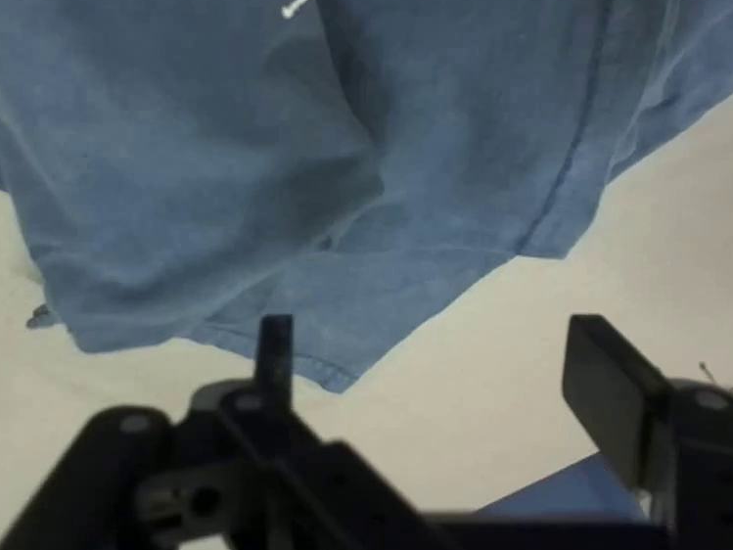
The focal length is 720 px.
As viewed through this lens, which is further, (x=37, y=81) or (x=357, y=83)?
(x=357, y=83)

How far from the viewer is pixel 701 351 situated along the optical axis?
17.44 inches

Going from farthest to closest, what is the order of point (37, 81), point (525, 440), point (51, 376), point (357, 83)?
point (525, 440) → point (51, 376) → point (357, 83) → point (37, 81)

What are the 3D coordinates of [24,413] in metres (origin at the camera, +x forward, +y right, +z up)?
(0.340, -0.168, -0.068)

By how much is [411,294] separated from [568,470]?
29.1cm

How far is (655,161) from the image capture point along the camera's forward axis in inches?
12.03

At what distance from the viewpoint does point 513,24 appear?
0.213 metres

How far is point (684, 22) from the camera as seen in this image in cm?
23.0

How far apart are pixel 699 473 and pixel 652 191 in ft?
0.788

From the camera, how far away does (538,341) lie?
39.4cm

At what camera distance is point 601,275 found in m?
0.360

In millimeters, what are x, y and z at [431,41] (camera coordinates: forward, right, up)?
(212, 19, 69)

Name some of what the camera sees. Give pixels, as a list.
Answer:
- t-shirt (174, 132)

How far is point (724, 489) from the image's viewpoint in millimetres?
98

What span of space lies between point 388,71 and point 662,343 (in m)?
0.280

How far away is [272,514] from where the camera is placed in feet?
0.328

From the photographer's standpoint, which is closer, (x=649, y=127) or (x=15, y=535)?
(x=15, y=535)

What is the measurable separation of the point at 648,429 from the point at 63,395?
28.2cm
